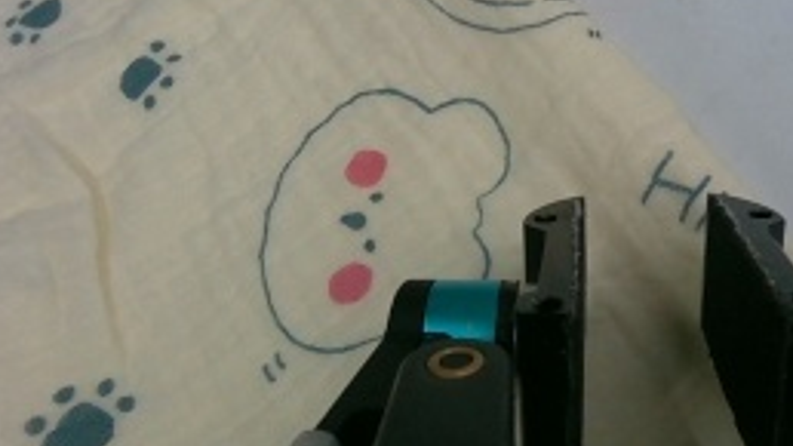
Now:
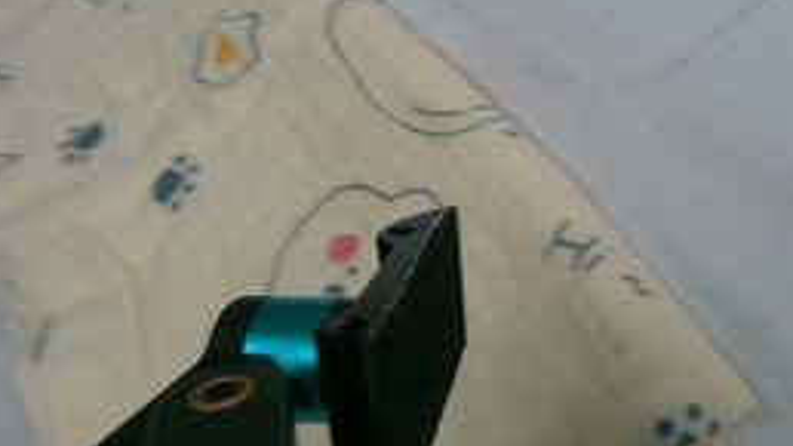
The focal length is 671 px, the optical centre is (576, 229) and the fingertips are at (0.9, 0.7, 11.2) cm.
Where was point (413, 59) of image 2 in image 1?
out of view
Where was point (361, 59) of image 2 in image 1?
out of view
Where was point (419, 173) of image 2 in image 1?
[471, 80]
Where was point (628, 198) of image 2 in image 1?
[734, 126]
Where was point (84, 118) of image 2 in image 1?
out of view
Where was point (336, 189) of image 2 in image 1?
[360, 93]
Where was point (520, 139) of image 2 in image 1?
[605, 43]
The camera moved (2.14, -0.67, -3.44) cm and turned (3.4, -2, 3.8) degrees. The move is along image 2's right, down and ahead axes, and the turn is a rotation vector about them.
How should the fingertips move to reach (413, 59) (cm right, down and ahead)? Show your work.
Same point in image 1: out of view, so can't triangulate
Depth ≈ 18.6 cm
Right of the camera = (x − centre x) × depth / focal length = (413 − 576) × 18.6 / 671 = -4.5 cm
Down from the camera = (y − centre y) × depth / focal length = (59 − 229) × 18.6 / 671 = -4.7 cm
From the fingertips = (right, down, depth) − fingertips = (-4.5, -4.7, 18.6) − (0.9, 0.7, 11.2) = (-5.4, -5.4, 7.4) cm
Is that point where the fingertips would close? no
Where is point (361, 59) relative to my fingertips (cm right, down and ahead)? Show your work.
Same point in image 1: out of view, so can't triangulate
Depth ≈ 19.2 cm
Right of the camera = (x − centre x) × depth / focal length = (361 − 576) × 19.2 / 671 = -6.2 cm
Down from the camera = (y − centre y) × depth / focal length = (59 − 229) × 19.2 / 671 = -4.9 cm
From the fingertips = (right, down, depth) − fingertips = (-6.2, -4.9, 19.2) − (0.9, 0.7, 11.2) = (-7.1, -5.6, 8.0) cm
Is that point where the fingertips would close? no
